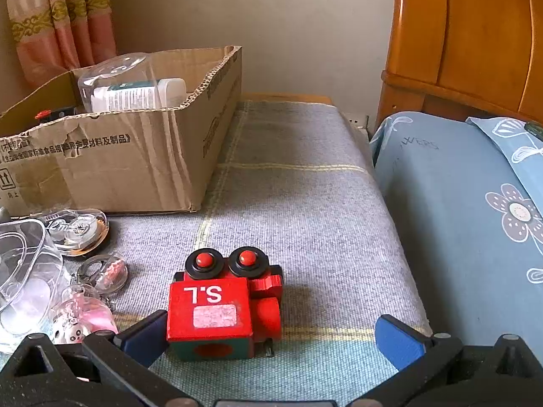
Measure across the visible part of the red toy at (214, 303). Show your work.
True span ≈ 4.4 cm
Edge pixels: (169, 303), (279, 303)
Span in the image = 279 - 169 = 110 px
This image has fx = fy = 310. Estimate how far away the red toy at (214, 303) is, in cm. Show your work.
Depth = focal length · true span / span in the image = 310 · 4.4 / 110 = 12.4 cm
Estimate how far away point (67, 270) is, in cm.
17.1
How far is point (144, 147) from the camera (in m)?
0.167
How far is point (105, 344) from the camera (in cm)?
7.7
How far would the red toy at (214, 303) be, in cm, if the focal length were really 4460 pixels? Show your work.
Depth = focal length · true span / span in the image = 4460 · 4.4 / 110 = 178.4 cm
